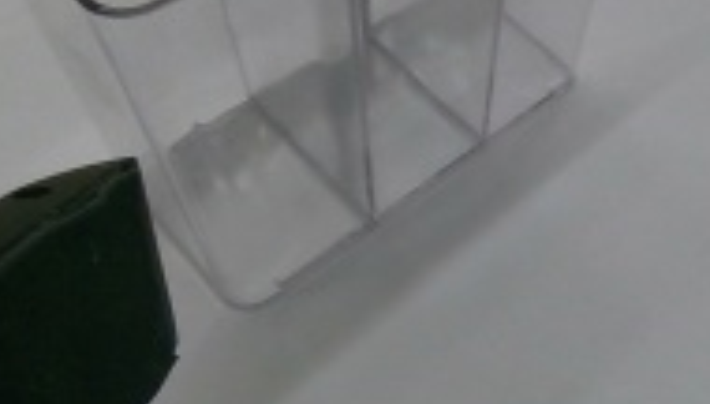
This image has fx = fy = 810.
Prompt: I'd like the distance from the camera to the spot at 532,54.
A: 2.0 inches B: 4.2 inches C: 18.3 inches D: 8.7 inches
Response: D

Prompt: Depth comparison between the spot at 267,173 and the spot at 581,57: which is farther?
A: the spot at 267,173 B: the spot at 581,57
Response: B

Prompt: How far is the spot at 517,402 from the spot at 532,54?
A: 2.3 inches B: 3.7 inches
Response: B

Prompt: Using depth, how far is the spot at 267,173 from the spot at 394,379?
A: 1.2 inches B: 2.4 inches C: 0.6 inches D: 0.3 inches
Response: B

Prompt: What distance separates the spot at 394,379 from the camera?
A: 5.1 inches B: 8.0 inches C: 12.5 inches D: 19.4 inches
Response: B

Prompt: How much distance lies between the spot at 20,158 and the spot at 667,301, point to point?
A: 7.2 inches B: 4.1 inches
Response: A

